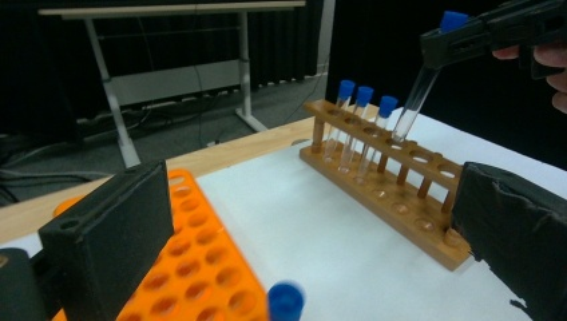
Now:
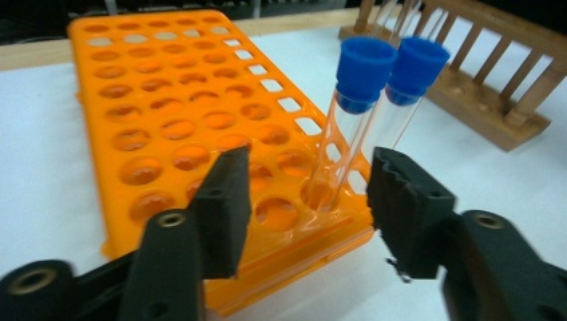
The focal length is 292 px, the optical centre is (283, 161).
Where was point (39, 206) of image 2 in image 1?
out of view
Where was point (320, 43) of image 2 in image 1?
[282, 166]
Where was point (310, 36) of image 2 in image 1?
[274, 160]
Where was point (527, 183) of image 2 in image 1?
[471, 308]
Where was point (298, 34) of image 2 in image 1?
[264, 158]
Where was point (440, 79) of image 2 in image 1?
[388, 197]
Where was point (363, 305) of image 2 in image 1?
out of view
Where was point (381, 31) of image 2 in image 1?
[336, 148]
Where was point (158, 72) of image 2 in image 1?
hidden
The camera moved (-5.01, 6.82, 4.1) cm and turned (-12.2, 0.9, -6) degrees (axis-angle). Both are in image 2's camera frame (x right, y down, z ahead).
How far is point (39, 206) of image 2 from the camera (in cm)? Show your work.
Match in image 1: out of view, so can't triangulate
Depth by eye: about 16.4 cm
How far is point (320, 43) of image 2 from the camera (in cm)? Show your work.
Match in image 1: (282, 166)
Lens distortion: small
With the camera's turn undone = (282, 166) rotated by (12.2, -0.9, 6) degrees = (280, 103)
Parallax in y = 103 - 43 = 60 px
Pixels from centre = 103 - 161 = -58 px
Depth = (focal length * move down - pixels from centre * move ahead) / parallax = (292 * 6.82 - (-58) * 4.1) / 60 = (1991.44 - (-237.8)) / 60 = 2229.24 / 60 = 37.2 cm
